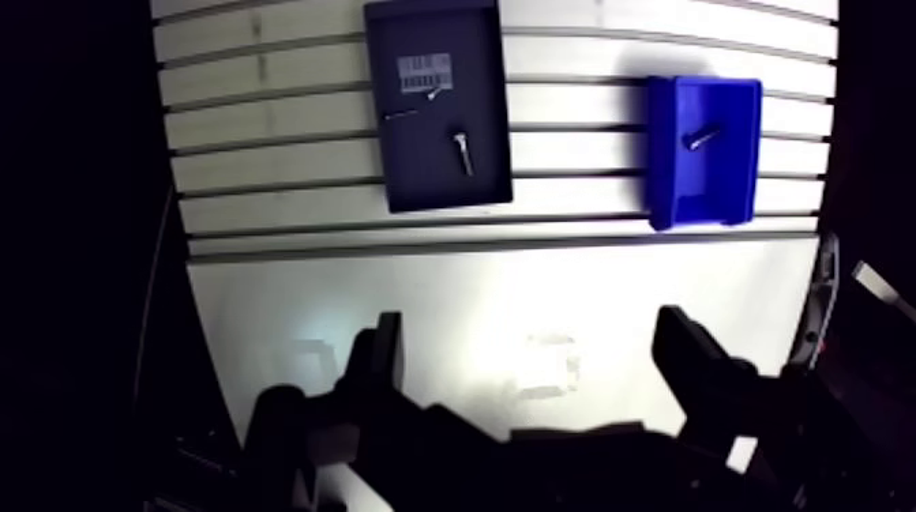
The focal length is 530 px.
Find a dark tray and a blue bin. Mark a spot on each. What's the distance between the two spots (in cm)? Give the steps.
Dark tray: pixel (410, 170), depth ≈ 52.8 cm
Blue bin: pixel (664, 170), depth ≈ 48.7 cm
Gap across the image ≈ 25.5 cm
Depth gap = 52.8 - 48.7 = 4.1 cm
Total distance = sqrt(gap across the image^2 + depth gap^2) = sqrt(25.5^2 + 4.1^2) = 25.8 cm
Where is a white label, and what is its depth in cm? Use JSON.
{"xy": [424, 71], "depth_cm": 48.7}
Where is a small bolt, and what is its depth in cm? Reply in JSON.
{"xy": [462, 147], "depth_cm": 50.6}
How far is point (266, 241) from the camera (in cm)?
56.5
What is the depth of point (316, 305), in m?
0.584
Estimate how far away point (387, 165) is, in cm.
52.0
